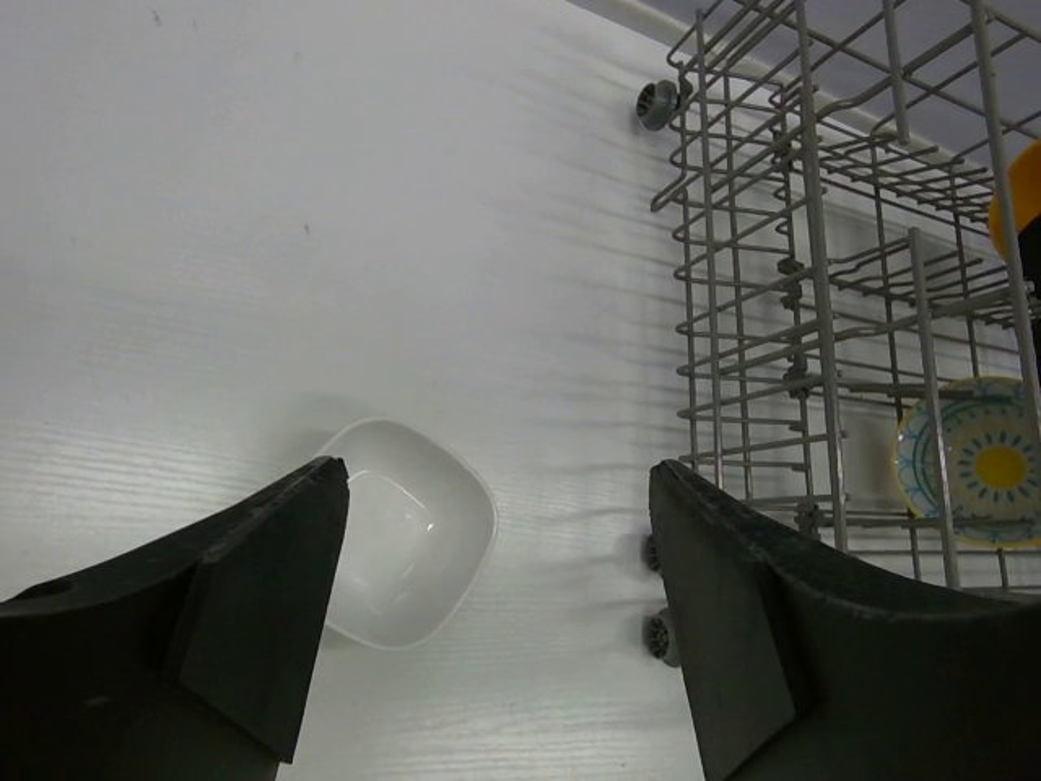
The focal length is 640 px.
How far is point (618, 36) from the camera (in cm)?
50.5
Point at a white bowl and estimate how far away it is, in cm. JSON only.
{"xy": [420, 516], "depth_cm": 36.1}
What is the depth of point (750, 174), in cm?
46.9
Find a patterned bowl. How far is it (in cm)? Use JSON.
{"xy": [993, 454], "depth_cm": 47.7}
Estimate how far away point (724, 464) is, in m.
0.447
